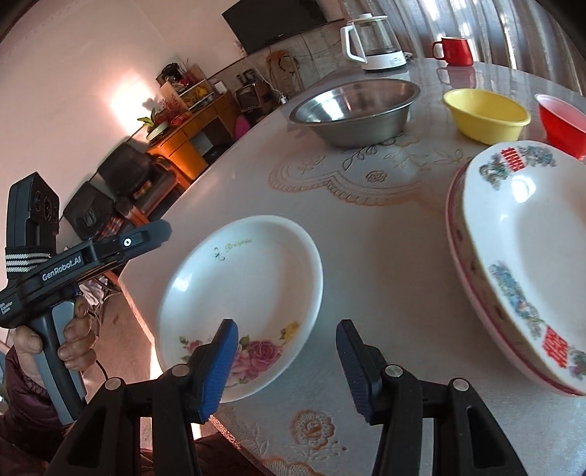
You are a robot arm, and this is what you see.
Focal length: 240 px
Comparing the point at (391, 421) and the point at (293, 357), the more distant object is the point at (293, 357).
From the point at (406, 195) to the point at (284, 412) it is 0.196 meters.
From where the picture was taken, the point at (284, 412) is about 0.118 meters away.
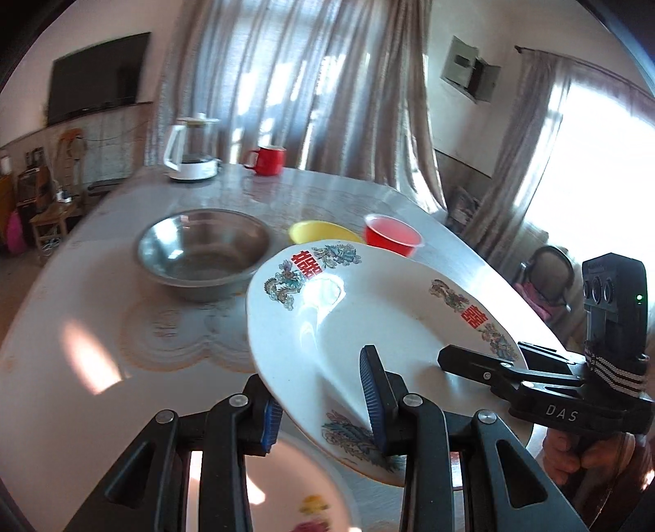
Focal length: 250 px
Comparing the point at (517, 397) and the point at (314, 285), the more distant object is the point at (314, 285).
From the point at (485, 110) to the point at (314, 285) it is 3.156 meters.
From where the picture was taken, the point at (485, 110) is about 1.873 meters away.
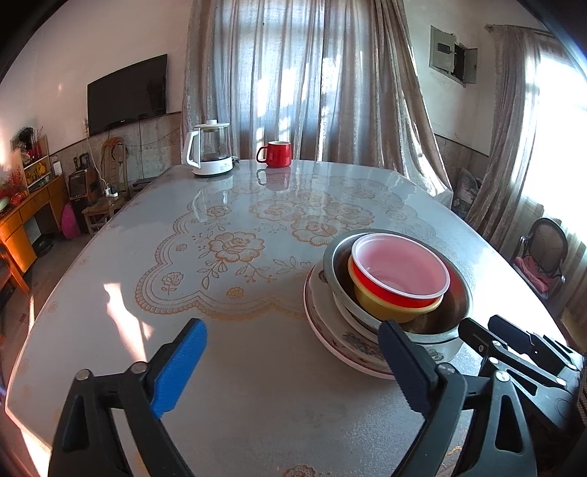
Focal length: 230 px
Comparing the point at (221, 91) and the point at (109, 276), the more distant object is the point at (221, 91).
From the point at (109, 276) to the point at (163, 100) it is 1.994 meters.
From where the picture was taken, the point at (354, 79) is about 1.353 meters away.
